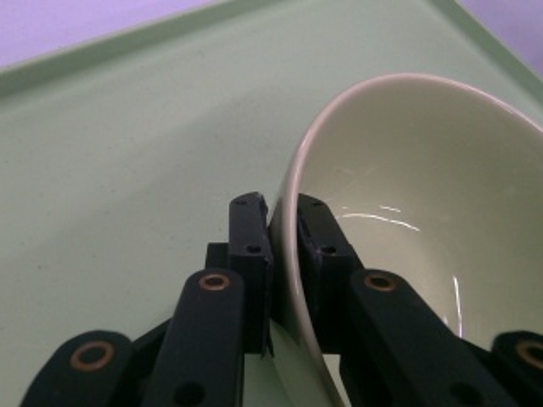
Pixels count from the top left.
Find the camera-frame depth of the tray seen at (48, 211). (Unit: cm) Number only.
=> 11.6
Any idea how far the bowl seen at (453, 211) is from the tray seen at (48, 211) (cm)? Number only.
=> 14.7
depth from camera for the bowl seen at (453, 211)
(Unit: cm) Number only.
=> 14.6
